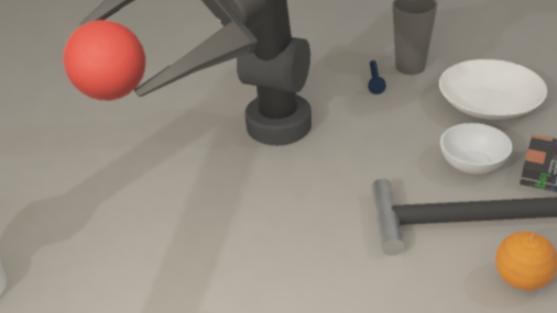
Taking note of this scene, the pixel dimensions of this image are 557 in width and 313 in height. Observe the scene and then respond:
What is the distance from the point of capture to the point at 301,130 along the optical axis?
0.967 m

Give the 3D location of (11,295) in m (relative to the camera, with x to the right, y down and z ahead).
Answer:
(-0.307, 0.161, 0.778)

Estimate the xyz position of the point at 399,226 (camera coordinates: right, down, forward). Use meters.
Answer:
(0.143, 0.083, 0.797)

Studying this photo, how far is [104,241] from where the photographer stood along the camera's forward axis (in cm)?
84.0

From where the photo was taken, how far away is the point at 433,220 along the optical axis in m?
0.813

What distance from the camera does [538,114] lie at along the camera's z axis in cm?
99.3

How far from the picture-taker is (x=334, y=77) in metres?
1.110

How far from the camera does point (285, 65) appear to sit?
2.936ft

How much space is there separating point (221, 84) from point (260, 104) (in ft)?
0.559

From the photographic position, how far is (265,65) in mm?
906

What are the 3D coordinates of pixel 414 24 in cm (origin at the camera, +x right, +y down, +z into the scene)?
(20.8, -20.1, 103.7)

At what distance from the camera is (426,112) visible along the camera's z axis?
39.98 inches

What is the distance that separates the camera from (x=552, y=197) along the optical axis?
818 millimetres
